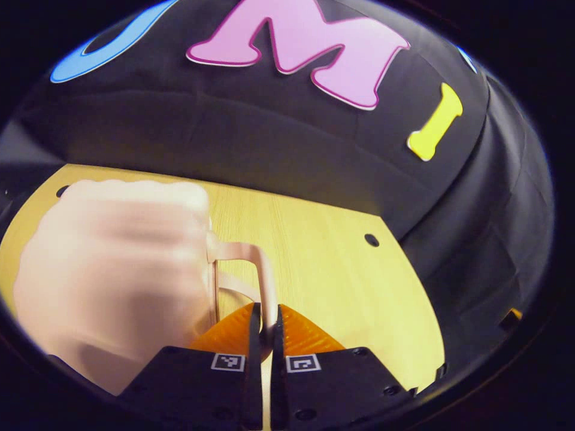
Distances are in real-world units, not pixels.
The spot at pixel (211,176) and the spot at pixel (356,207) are 43.9 cm apart.
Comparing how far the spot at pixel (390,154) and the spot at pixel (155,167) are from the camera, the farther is the spot at pixel (390,154).
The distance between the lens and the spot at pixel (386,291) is 42.4 cm.
